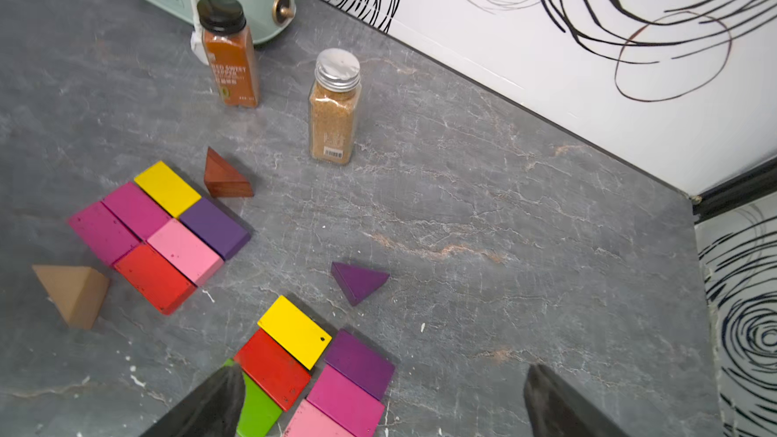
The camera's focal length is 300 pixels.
<question>Where does the pink brick at (171, 240) sit, left or right, with respect to the gripper?</question>
<answer>Left.</answer>
<question>Where does the purple brick at (204, 218) sit, left or right, with respect to the gripper?</question>
<answer>Left.</answer>
<question>Where does the yellow brick at (160, 182) sit, left or right, with respect to the gripper?</question>
<answer>Left.</answer>
<question>How far in the gripper's pointing direction does the purple brick at (204, 218) lie beyond the fingertips (cm)?</question>
<answer>19.2 cm.</answer>
<question>Determine the axial distance between the fingertips and the yellow brick at (160, 182). [cm]</question>
<answer>21.4 cm.</answer>
<question>Determine the axial distance between the fingertips and the pink brick at (171, 240). [cm]</question>
<answer>17.0 cm.</answer>
